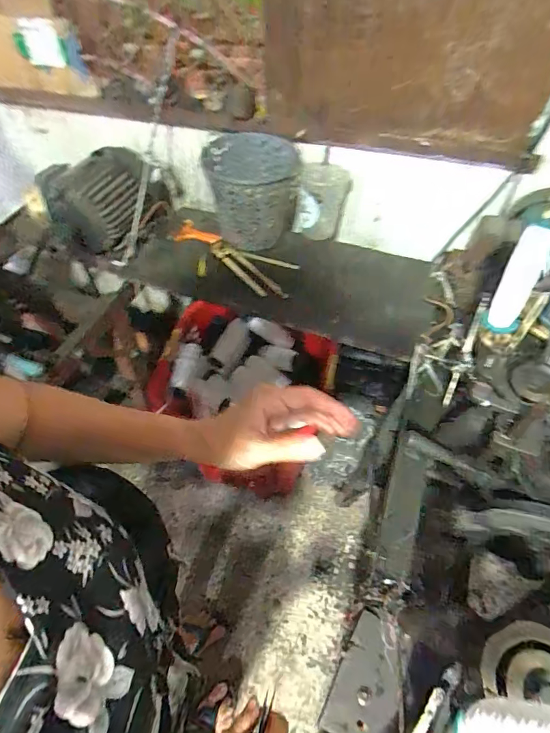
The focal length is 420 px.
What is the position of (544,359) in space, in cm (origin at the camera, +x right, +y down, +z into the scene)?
(36.8, -1.0, 57.7)

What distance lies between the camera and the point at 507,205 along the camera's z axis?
3.015 ft

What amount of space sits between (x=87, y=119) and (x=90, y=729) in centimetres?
111.7

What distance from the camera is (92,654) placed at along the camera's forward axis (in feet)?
0.77

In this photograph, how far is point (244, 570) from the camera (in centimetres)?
124.6

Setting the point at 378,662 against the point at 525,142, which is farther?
the point at 525,142

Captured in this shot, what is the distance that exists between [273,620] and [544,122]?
1.31 m

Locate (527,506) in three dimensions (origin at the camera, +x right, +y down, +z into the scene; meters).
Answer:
(0.298, 0.166, 0.502)

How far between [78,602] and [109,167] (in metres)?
0.90

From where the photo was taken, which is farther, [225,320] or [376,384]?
[376,384]

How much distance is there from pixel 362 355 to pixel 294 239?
53.4 centimetres

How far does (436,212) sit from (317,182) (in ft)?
1.02

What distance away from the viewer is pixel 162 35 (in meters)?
1.24

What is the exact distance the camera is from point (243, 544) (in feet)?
4.22

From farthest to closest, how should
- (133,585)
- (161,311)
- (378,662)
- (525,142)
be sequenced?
(161,311)
(525,142)
(378,662)
(133,585)

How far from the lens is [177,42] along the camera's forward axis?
122.7 centimetres

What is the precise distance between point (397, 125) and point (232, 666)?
1.33 meters

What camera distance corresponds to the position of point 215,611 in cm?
118.1

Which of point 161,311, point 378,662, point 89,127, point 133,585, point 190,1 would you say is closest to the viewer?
point 133,585

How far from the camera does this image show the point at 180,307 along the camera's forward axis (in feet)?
4.70

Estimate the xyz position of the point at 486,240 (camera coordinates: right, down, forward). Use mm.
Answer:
(420, -249, 839)

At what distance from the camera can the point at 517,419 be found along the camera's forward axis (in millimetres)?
511
